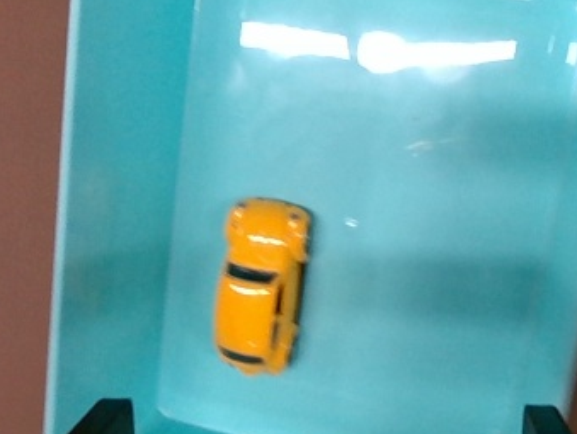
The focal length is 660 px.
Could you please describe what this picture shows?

The picture looks down into a shiny turquoise bin holding a yellow-orange toy car, with a reddish-brown surface outside the bin and dark gripper tips at the bottom edge.

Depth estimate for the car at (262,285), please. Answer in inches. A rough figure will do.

15

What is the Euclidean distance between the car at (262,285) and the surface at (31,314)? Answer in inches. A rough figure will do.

7

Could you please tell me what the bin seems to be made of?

The bin seems to be made of smooth, glossy plastic.

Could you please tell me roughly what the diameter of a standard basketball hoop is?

A standard basketball hoop is about 18 inches, or roughly 46 centimetres, in diameter.

